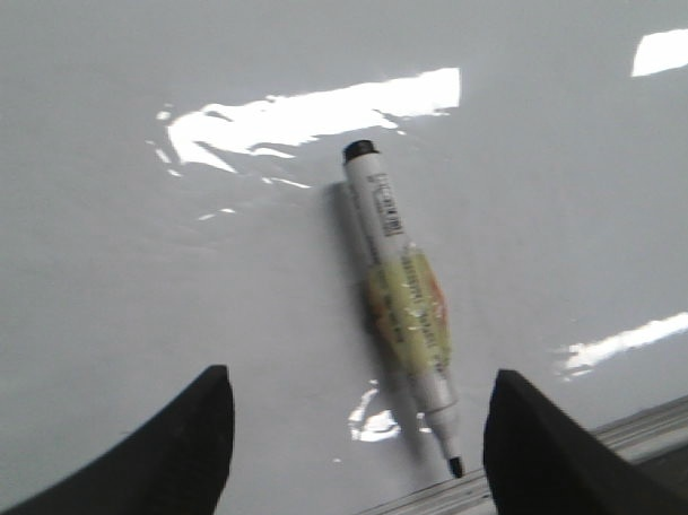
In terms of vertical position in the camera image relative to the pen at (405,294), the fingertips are further down.
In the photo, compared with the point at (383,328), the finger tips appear lower.
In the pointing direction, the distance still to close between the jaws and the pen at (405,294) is 87 mm.
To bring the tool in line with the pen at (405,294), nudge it right.
